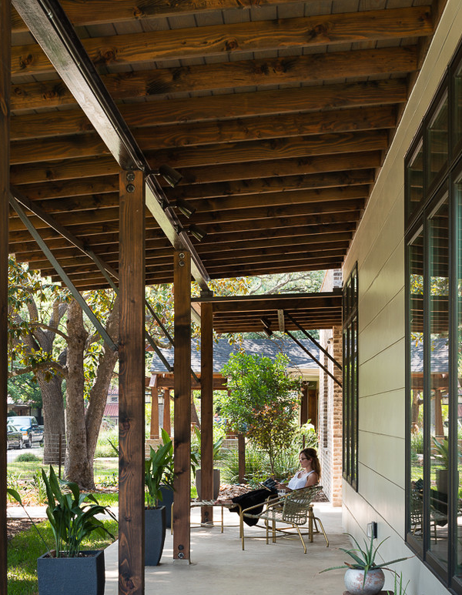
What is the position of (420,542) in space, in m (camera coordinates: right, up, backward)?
(0.92, -1.19, -3.64)

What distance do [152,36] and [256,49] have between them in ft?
1.67

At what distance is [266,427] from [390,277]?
942 centimetres

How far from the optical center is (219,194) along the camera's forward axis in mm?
5965

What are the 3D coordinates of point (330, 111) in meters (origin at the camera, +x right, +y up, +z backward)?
(0.65, 1.21, -4.92)

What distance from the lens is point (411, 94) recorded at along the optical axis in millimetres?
4251

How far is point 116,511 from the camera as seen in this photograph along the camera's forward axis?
1091 centimetres

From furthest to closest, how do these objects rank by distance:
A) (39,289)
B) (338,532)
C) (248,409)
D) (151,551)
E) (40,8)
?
(248,409) → (39,289) → (338,532) → (151,551) → (40,8)

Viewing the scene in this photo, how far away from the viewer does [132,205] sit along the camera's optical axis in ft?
15.6

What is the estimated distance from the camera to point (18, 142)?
5.04 m

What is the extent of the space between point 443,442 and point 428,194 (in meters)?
1.18

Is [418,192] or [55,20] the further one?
[418,192]

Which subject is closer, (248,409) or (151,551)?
(151,551)

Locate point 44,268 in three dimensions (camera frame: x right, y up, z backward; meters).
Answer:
(-1.89, 0.29, -7.72)

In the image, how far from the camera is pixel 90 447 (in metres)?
13.5

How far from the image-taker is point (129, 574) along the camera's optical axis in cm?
445

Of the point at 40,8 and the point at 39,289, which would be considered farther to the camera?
the point at 39,289

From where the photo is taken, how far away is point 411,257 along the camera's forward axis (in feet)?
13.5

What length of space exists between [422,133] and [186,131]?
167 cm

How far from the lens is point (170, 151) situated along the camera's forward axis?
5.29 meters

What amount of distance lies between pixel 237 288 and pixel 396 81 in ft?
34.8

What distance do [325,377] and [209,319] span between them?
5.14 meters

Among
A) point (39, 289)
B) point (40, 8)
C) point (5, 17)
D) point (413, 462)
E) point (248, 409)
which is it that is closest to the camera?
point (5, 17)
